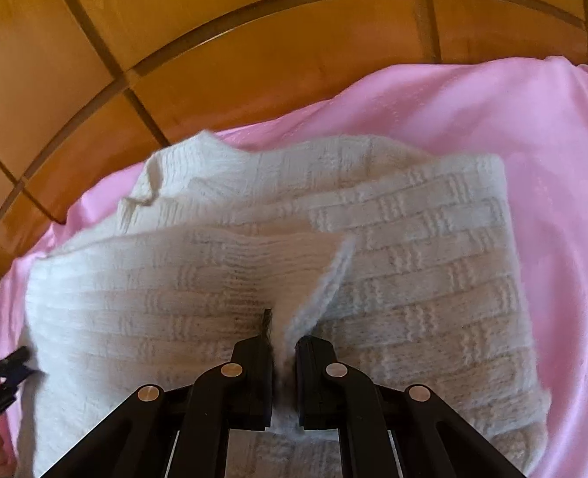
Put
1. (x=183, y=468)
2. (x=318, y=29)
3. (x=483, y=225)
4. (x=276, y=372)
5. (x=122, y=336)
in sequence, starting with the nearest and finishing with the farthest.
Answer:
(x=183, y=468) < (x=276, y=372) < (x=483, y=225) < (x=122, y=336) < (x=318, y=29)

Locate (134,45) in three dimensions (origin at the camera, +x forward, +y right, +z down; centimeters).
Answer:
(21.6, -18.5, -23.6)

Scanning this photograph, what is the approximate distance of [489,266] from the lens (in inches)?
4.23

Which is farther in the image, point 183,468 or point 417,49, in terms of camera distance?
point 417,49

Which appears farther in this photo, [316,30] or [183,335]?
[316,30]

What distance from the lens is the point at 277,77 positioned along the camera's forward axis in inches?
10.80

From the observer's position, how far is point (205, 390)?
0.066 m

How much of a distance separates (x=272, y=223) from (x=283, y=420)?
106mm

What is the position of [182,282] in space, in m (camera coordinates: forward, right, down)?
(0.148, -0.066, 0.026)

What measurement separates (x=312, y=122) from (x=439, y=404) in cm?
23.0

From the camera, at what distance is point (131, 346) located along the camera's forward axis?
139mm

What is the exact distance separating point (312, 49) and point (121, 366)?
34.2 centimetres

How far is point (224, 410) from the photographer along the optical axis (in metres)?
0.061

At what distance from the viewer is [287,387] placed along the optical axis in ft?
0.301

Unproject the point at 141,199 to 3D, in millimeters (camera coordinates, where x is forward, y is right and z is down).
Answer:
(227, -145, -40)

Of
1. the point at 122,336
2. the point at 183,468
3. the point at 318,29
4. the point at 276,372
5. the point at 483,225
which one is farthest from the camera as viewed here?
the point at 318,29

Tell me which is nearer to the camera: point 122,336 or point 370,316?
point 370,316

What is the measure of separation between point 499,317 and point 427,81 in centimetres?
22.6

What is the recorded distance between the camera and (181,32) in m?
0.216

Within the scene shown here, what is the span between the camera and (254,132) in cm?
27.7

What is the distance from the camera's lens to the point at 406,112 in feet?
0.624

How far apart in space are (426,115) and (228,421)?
0.750ft

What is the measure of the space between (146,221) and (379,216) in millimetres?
185
